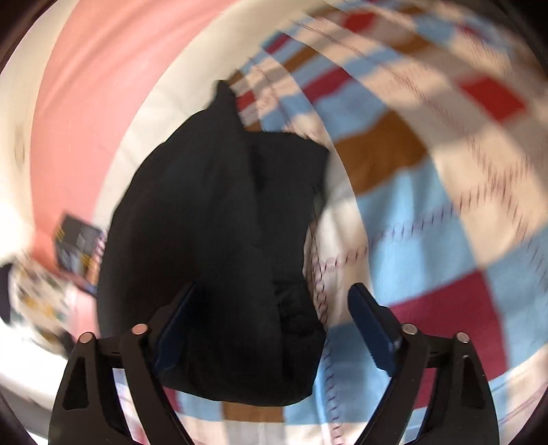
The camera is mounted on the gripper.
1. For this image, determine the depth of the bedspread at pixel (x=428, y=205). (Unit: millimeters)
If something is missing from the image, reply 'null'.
~102 millimetres
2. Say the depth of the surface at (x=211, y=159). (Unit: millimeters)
~144 millimetres
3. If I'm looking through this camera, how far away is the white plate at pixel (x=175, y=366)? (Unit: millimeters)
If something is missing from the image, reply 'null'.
null
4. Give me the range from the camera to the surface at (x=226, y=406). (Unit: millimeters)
~134 millimetres
